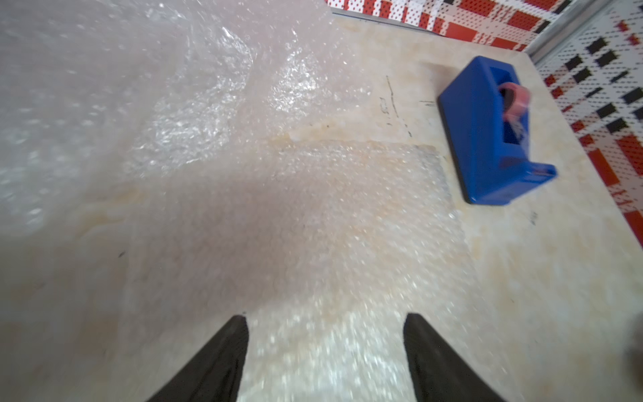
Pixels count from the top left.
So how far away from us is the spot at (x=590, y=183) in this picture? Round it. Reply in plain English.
The spot at (x=590, y=183) appears at a camera distance of 36 cm.
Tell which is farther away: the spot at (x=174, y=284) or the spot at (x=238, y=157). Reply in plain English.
From the camera's viewpoint, the farther of the spot at (x=174, y=284) and the spot at (x=238, y=157) is the spot at (x=238, y=157).
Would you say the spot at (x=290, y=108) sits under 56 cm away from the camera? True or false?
true
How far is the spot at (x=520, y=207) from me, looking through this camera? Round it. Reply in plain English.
The camera depth at the spot at (x=520, y=207) is 29 cm.
